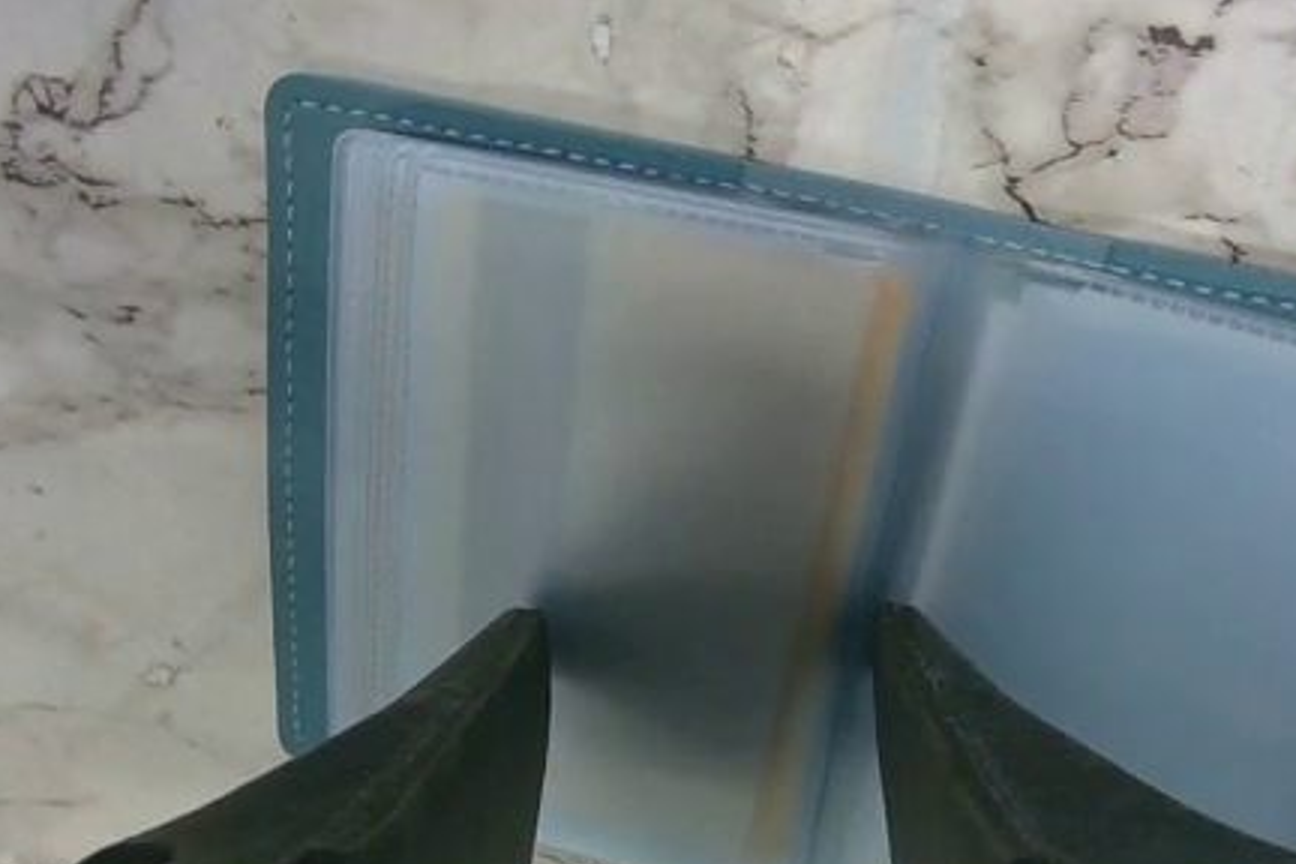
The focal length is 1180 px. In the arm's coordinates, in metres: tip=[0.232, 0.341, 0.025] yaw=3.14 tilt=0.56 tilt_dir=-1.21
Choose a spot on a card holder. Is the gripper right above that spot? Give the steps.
Card holder: at (688, 400)
Where the gripper would land: (726, 612)
Offset right in the image ≈ -0.003 m
Offset up in the image ≈ 0.029 m
Image right, in the arm's axes = (cos(yaw), sin(yaw)) = (cos(3.14), sin(3.14)) = (-1.000, 0.002)
Image up, in the arm's axes = (-sin(yaw), cos(yaw)) = (-0.002, -1.000)
Move = offset right · image right + offset up · image up = -0.003 · (-1.000, 0.002) + 0.029 · (-0.002, -1.000) = (0.003, -0.029) m
Goal = tip + move = (0.232, 0.341) + (0.003, -0.029) = (0.235, 0.312) m
Distance to move = √(0.003² + (-0.029)²) = 0.029 m
Lined up (within 0.02 m)? 0.029 ≥ 0.02, so no
